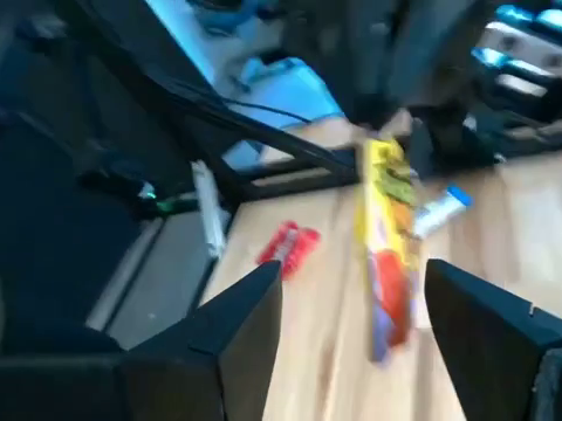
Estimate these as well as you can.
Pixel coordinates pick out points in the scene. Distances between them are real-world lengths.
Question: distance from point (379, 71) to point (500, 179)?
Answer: The straight-line distance between point (379, 71) and point (500, 179) is 16.4 in.

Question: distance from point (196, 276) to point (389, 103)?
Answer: The straight-line distance between point (196, 276) and point (389, 103) is 22.0 in.

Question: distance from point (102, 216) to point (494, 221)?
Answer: The straight-line distance between point (102, 216) and point (494, 221) is 86.2 in.

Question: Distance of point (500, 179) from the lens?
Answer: The camera is separated from point (500, 179) by 17.1 in.

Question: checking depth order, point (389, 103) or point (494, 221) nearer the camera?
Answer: Comparing point (389, 103) and point (494, 221), the smaller distance from the camera belongs to point (389, 103).

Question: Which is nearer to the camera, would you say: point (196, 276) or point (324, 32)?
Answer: Of point (324, 32) and point (196, 276), the one nearer the lens is point (324, 32).

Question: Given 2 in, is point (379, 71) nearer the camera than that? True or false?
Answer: False.

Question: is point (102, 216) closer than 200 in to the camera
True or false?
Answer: True.

